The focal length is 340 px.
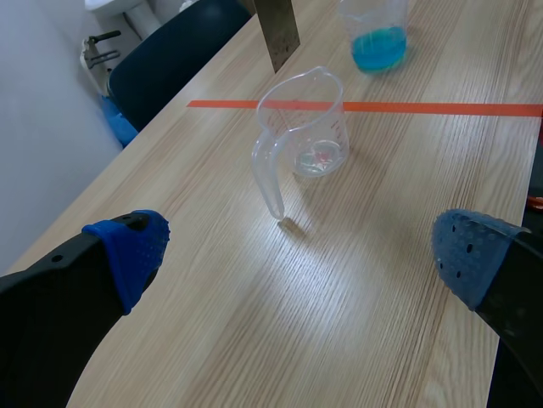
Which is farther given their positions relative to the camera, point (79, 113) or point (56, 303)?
point (79, 113)

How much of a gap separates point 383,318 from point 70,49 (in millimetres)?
2567

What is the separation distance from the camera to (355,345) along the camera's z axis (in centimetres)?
25.8

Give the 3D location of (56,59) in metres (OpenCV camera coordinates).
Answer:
(-1.183, -0.826, 1.793)

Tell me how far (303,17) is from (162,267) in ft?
1.950

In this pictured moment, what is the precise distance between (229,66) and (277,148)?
430 mm

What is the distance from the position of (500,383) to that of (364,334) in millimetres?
91

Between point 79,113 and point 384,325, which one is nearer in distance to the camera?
point 384,325

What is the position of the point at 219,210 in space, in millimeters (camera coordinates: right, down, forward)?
(-68, -1, 413)

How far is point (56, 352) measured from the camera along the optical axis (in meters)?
0.071

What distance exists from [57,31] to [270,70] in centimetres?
217.3

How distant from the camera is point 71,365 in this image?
0.076 m

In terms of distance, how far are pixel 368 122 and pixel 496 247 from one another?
0.357 meters

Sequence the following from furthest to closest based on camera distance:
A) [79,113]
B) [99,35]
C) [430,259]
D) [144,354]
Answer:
[99,35] → [79,113] → [144,354] → [430,259]

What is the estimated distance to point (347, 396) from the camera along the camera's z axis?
23.9 centimetres

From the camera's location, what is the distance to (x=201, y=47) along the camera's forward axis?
2.580ft

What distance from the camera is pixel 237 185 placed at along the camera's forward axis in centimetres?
42.9

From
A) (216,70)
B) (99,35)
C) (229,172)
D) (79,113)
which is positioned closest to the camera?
(229,172)

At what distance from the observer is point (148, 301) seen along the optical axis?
363 mm

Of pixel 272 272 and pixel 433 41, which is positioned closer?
pixel 272 272

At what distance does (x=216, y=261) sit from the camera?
0.364 meters

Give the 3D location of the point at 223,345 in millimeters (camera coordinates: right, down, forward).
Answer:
(-45, 121, 299)

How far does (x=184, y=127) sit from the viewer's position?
0.579 meters
